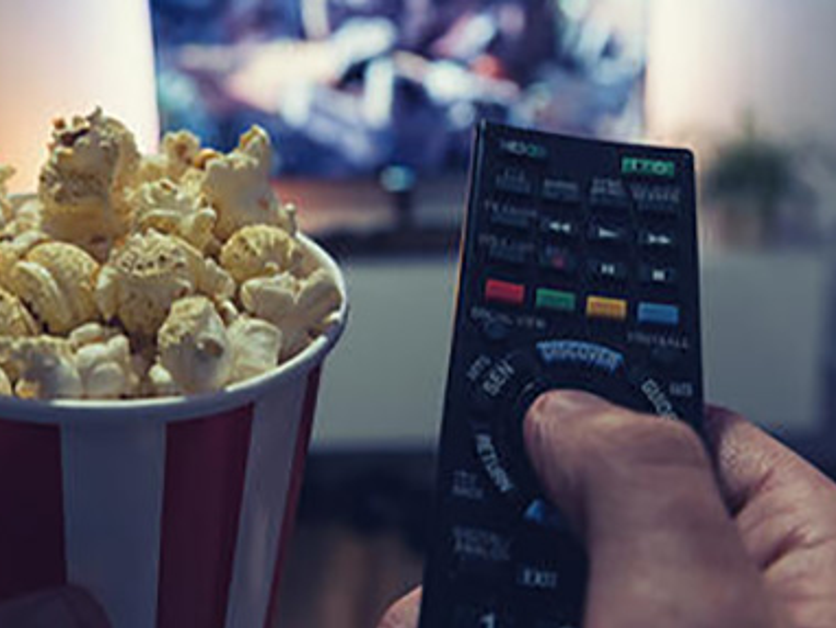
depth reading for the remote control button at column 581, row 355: 35.5cm
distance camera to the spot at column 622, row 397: 35.3cm
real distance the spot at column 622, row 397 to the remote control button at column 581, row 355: 1.2cm
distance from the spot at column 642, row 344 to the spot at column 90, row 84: 13.0cm
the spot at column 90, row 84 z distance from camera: 38.7cm
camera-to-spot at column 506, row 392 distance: 35.0cm
